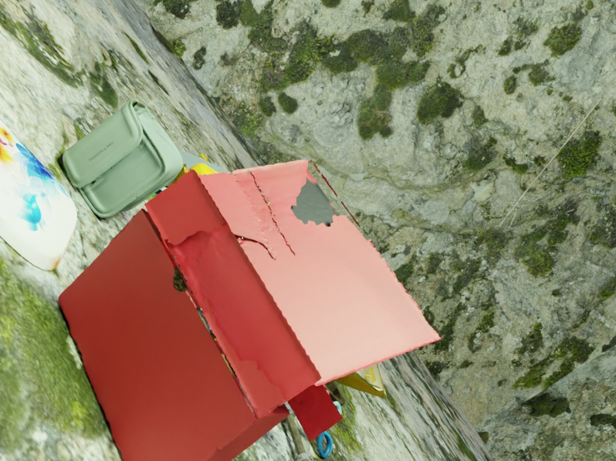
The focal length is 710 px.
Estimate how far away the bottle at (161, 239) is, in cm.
97.0
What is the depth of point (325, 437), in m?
0.988
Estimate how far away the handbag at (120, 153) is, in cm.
87.3
